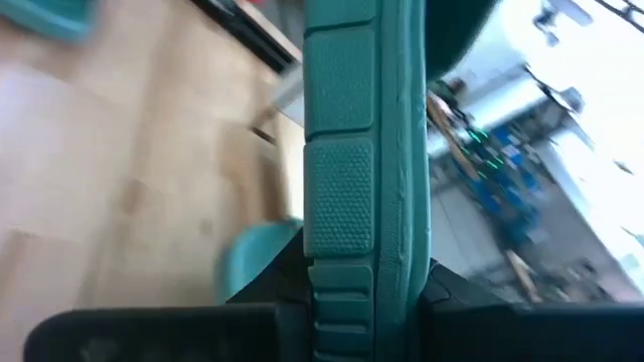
What's the depth to the surface at [611, 276]?
[A] 3254 millimeters
[B] 4974 millimeters
-> [A]
whats closer to the camera the surface at [260, 240] or the surface at [118, 48]
[A] the surface at [260, 240]
[B] the surface at [118, 48]
-> [A]
What's the distance from my viewpoint to the surface at [401, 311]?
[A] 324 millimeters
[B] 109 millimeters
[C] 64 millimeters
[D] 188 millimeters
-> [C]
How far does the camera sit from the surface at [519, 51]?
[A] 18063 millimeters
[B] 8504 millimeters
[C] 1885 millimeters
[D] 4004 millimeters
-> [D]
The surface at [64, 99] and the surface at [54, 210]: which one is nearer to the camera?
[A] the surface at [64, 99]
[B] the surface at [54, 210]
-> [B]
